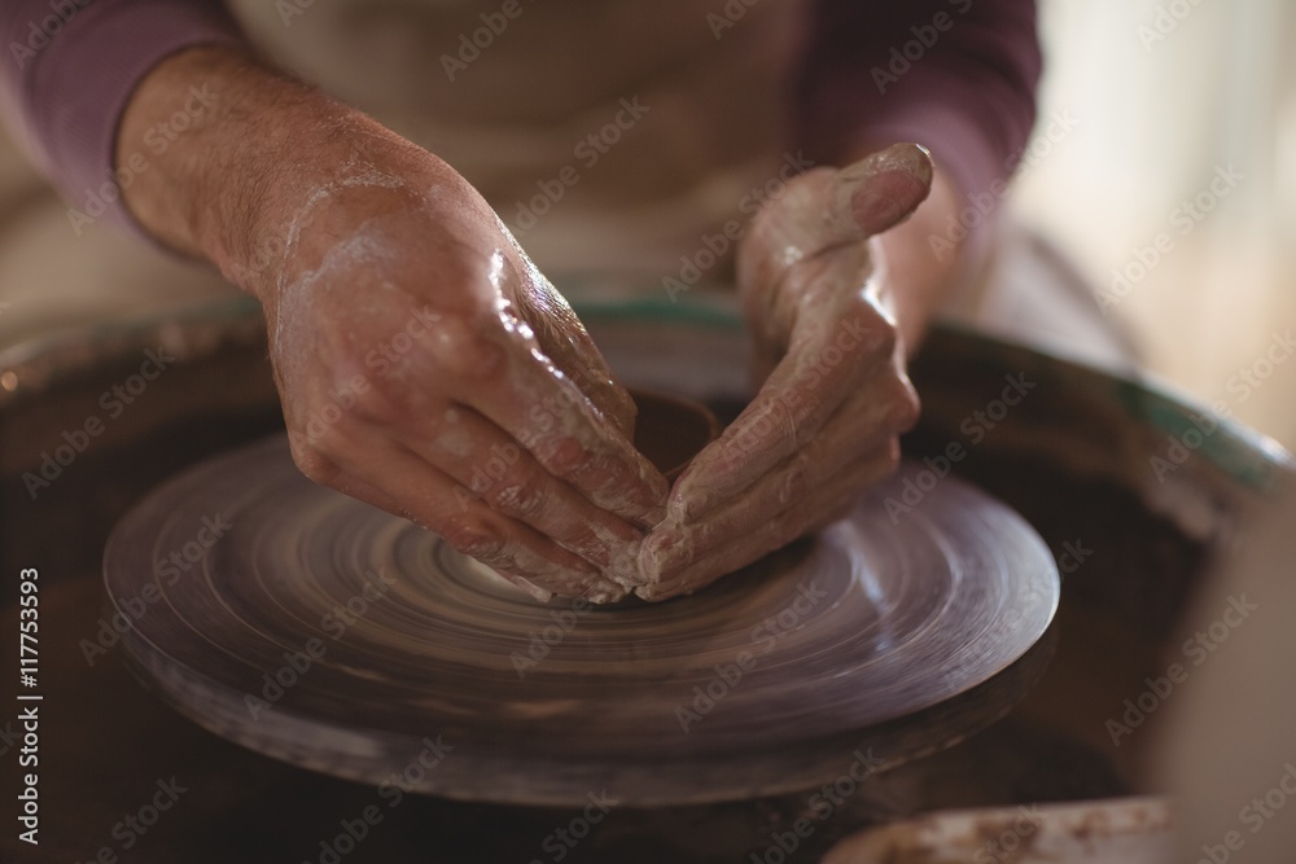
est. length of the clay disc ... 27.5 cm
